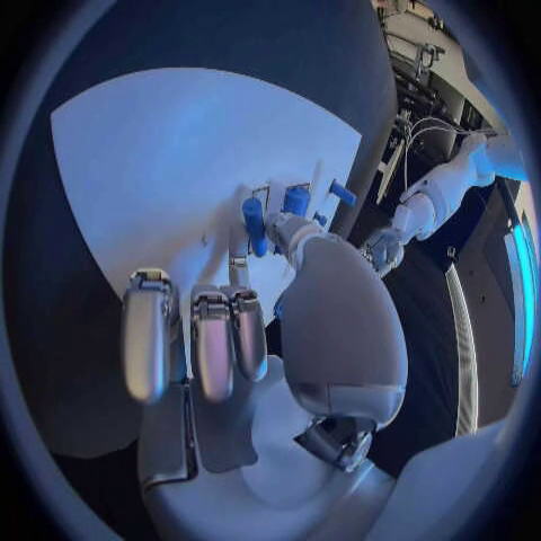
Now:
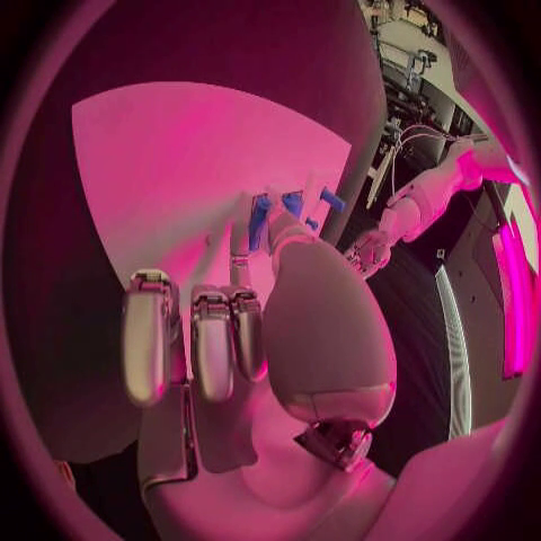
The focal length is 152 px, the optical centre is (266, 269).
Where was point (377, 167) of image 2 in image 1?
[387, 161]
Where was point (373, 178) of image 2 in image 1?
[383, 173]
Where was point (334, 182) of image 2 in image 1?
[343, 174]
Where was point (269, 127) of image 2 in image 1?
[271, 114]
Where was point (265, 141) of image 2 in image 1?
[266, 129]
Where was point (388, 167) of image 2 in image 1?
[398, 161]
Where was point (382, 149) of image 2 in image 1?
[392, 143]
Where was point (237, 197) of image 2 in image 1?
[235, 193]
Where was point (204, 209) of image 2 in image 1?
[198, 206]
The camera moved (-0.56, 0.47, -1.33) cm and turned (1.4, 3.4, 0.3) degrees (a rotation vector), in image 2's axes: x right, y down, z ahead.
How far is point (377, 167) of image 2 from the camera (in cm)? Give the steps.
Same point in image 1: (387, 161)
Lens distortion: too large to triangulate
Depth ≈ 121.6 cm
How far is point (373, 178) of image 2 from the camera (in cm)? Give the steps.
Same point in image 1: (383, 173)
Lens distortion: too large to triangulate
Depth ≈ 126.0 cm
